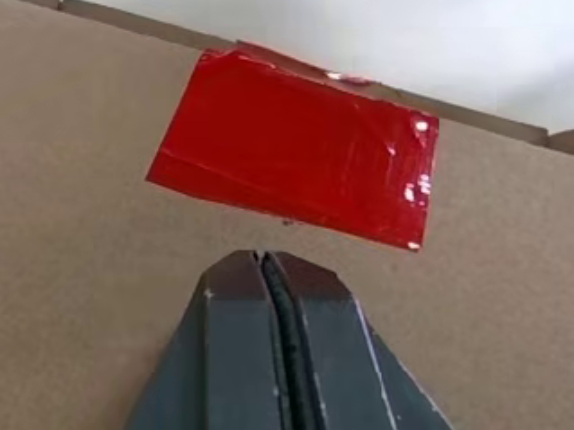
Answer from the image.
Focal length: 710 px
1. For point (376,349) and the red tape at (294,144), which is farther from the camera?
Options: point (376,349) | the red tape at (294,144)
the red tape at (294,144)
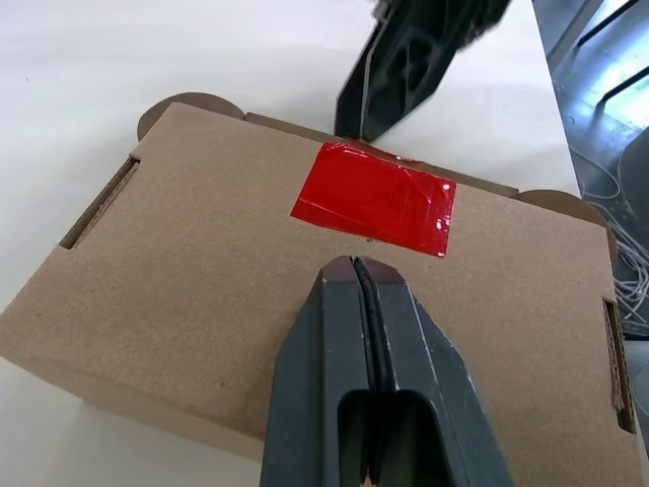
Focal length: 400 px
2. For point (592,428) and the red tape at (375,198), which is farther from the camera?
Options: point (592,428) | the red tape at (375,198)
the red tape at (375,198)
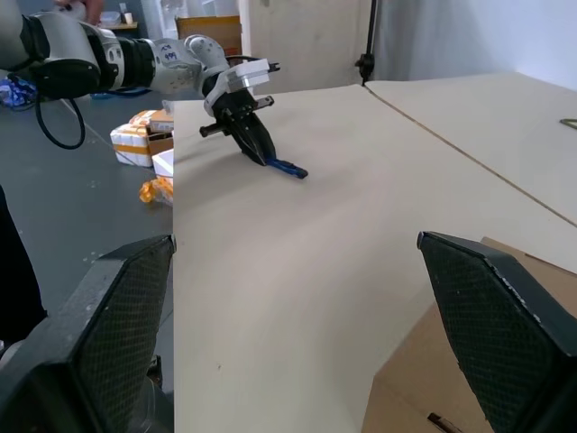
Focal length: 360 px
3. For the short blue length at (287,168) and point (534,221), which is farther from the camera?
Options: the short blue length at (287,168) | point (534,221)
the short blue length at (287,168)
